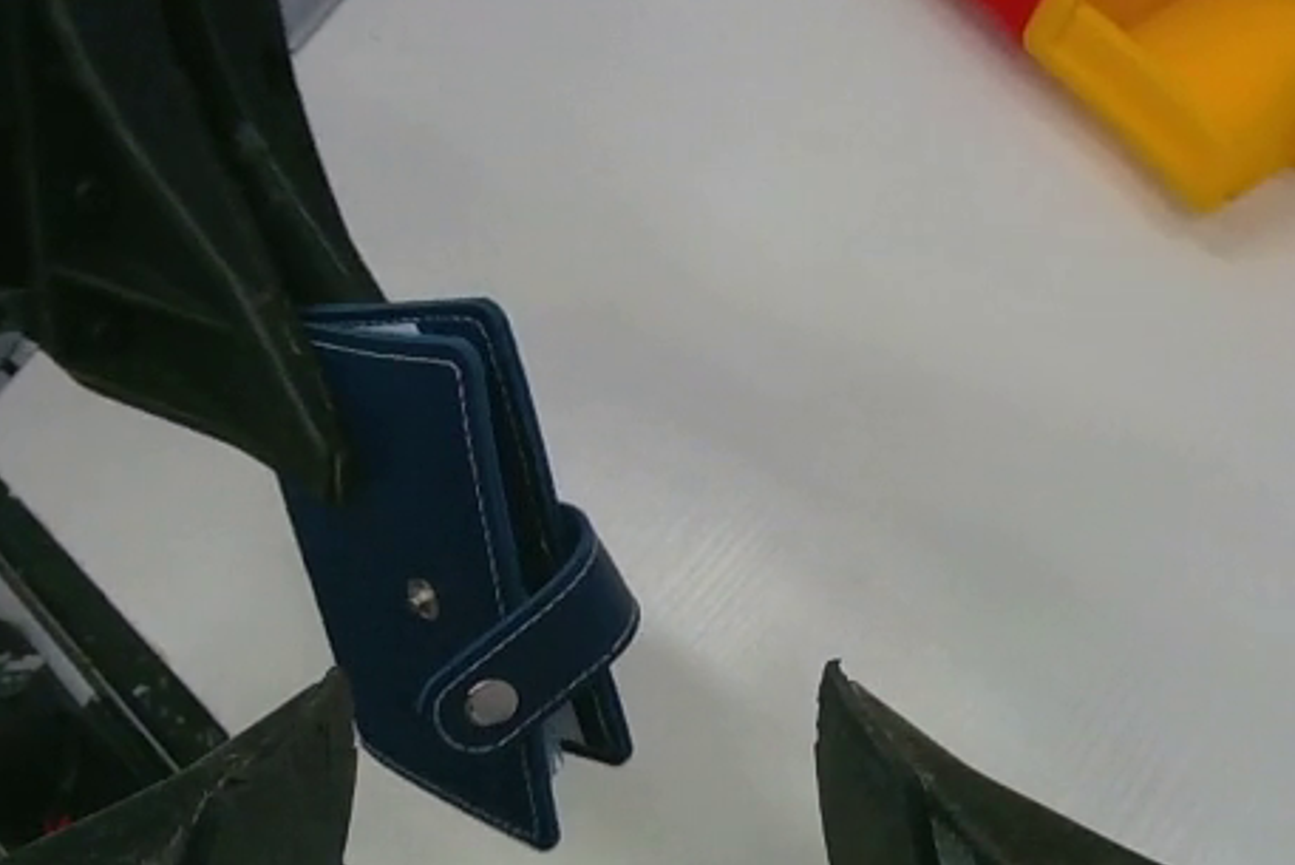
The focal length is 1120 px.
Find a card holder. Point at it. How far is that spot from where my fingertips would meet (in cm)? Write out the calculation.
Where the fingertips would meet: pixel (582, 706), depth ≈ 14.9 cm
Card holder: pixel (446, 540), depth ≈ 20.4 cm
Ahead = object depth - fingertip depth = 20.4 - 14.9 = 5.5 cm
Right of the fingertips ≈ -2.7 cm
Down from the fingertips ≈ -2.3 cm
Total distance = √(ahead² + right² + down²) = √(5.5² + (-2.7)² + (-2.3)²) = 6.5 cm
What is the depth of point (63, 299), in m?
0.231
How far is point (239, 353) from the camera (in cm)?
21.5
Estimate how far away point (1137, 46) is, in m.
0.439
